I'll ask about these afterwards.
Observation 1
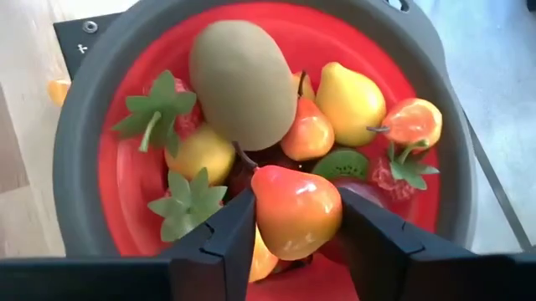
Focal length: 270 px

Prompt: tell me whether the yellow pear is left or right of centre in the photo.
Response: right

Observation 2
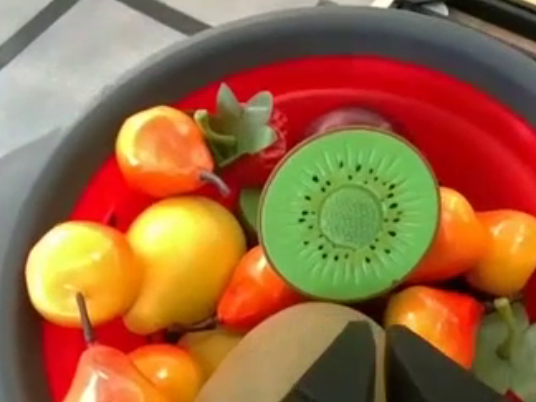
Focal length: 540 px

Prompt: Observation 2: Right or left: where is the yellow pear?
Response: left

